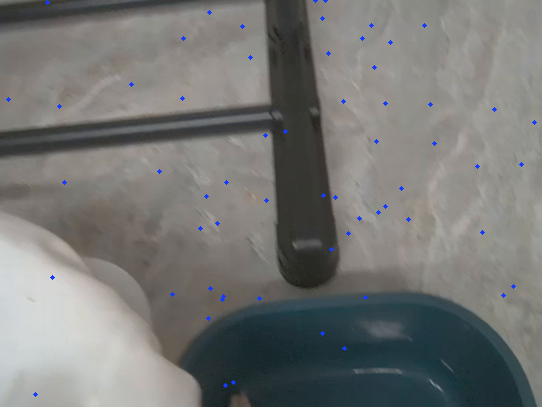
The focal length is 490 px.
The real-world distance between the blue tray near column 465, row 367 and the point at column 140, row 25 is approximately 39.9 centimetres.
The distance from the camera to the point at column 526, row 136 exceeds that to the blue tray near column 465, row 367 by 11.5 centimetres.
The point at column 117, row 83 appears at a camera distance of 43.7 centimetres.
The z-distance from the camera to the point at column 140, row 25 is 47.6 centimetres.
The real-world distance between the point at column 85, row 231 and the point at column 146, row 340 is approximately 19.4 centimetres.
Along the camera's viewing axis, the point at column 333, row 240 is 30.1 centimetres out.
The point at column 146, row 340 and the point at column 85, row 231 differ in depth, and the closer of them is the point at column 146, row 340.
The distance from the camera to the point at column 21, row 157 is 40.1 centimetres.
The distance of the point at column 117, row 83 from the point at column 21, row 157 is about 9.9 centimetres.
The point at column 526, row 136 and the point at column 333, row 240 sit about 17.8 centimetres from each other.
